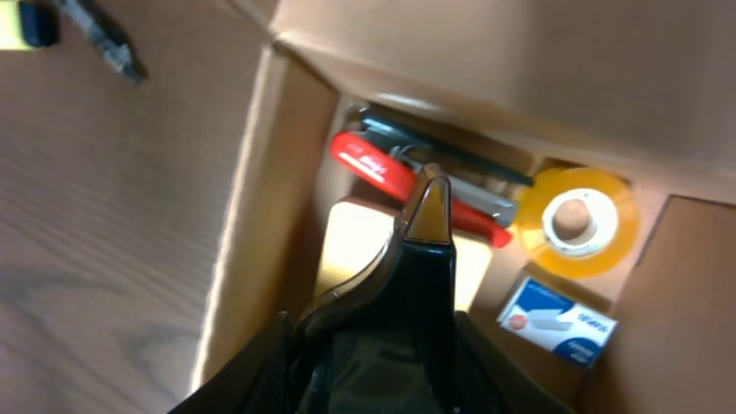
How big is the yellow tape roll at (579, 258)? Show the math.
True span ≈ 5.8 cm
Edge pixels: (515, 223), (637, 223)
Span in the image = 637 − 515 = 122 px
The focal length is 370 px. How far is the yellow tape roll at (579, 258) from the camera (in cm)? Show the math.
Depth = focal length × true span ÷ span in the image = 370 × 5.8 ÷ 122 = 17.6 cm
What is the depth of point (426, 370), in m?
0.079
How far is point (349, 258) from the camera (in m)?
0.192
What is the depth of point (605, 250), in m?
0.184
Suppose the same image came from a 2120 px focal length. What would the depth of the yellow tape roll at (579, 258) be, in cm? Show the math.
Depth = focal length × true span ÷ span in the image = 2120 × 5.8 ÷ 122 = 100.8 cm
